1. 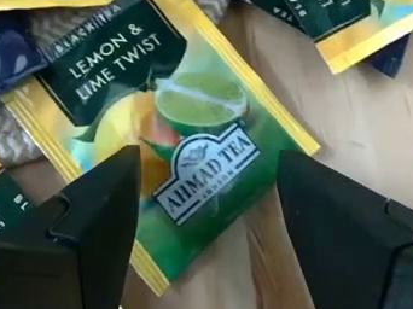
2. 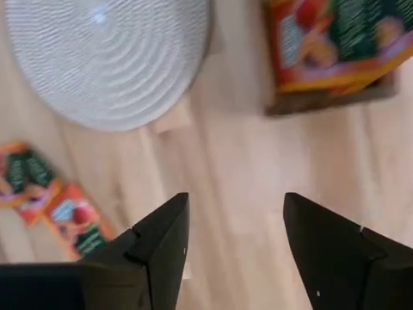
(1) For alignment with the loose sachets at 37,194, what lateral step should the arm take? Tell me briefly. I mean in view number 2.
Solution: Estimate: 194 mm left.
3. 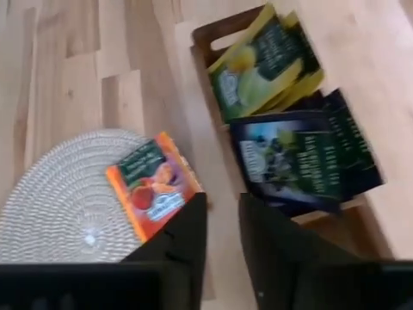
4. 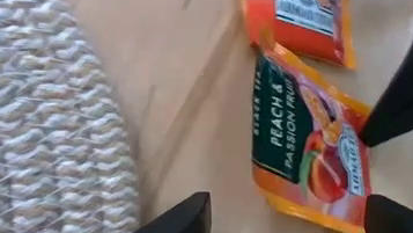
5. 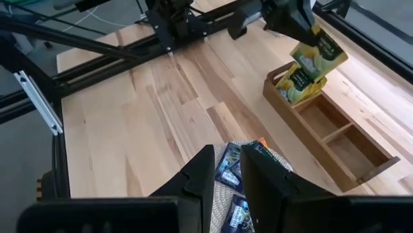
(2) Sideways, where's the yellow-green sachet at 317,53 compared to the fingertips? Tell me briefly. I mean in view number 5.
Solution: 149 mm right or so.
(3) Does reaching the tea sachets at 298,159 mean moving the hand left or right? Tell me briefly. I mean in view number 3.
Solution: For the tea sachets at 298,159, it's right.
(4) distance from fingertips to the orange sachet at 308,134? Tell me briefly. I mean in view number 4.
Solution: About 38 mm straight-line.
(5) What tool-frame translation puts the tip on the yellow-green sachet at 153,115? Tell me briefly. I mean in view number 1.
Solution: About 19 mm left, 11 mm up and 14 mm forward.
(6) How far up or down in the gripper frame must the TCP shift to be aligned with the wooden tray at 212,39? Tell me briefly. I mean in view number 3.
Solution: That's 65 mm up, gripper frame.
